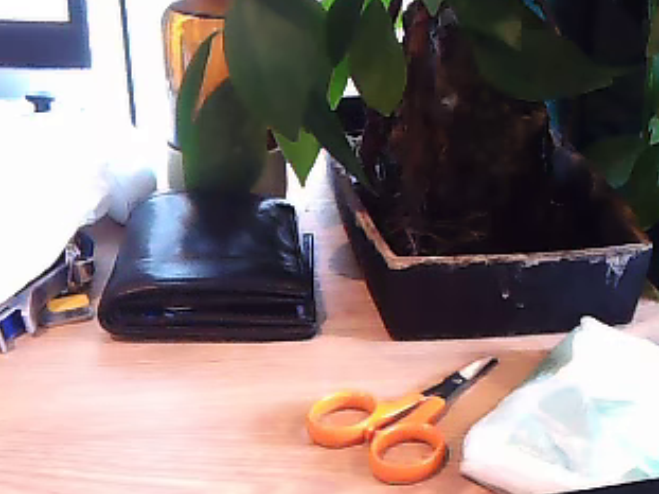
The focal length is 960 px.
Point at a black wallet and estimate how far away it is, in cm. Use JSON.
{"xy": [215, 266], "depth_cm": 42.4}
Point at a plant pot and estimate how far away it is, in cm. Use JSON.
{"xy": [469, 293], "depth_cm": 40.8}
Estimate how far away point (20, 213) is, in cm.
42.0
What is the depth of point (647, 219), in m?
0.460
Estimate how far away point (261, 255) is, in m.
0.435
